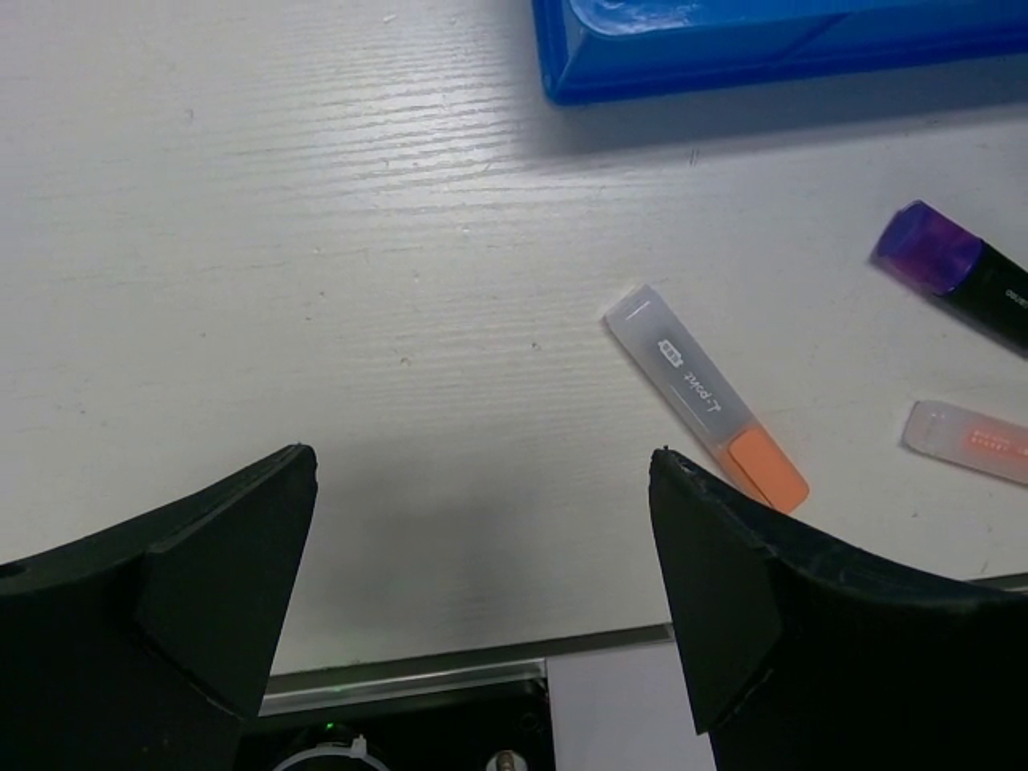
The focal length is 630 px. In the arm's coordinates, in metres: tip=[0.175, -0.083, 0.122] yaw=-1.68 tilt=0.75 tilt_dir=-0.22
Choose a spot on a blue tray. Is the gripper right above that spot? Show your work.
Blue tray: at (604, 48)
Spot straight below the gripper: (462, 393)
Error right in the picture ~ 0.041 m
Error up in the picture ~ 0.112 m
Picture right, in the arm's axes = (cos(yaw), sin(yaw)) = (cos(-1.68), sin(-1.68)) = (-0.109, -0.994)
Picture up, in the arm's axes = (-sin(yaw), cos(yaw)) = (0.994, -0.109)
Move = error right * picture right + error up * picture up = 0.041 * (-0.109, -0.994) + 0.112 * (0.994, -0.109) = (0.107, -0.053) m
Goal = tip + move = (0.175, -0.083) + (0.107, -0.053) = (0.282, -0.136) m
Distance to move = sqrt(0.107**2 + (-0.053)**2) = 0.119 m
Lined up (within 0.02 m)? 0.119 >= 0.02, so no
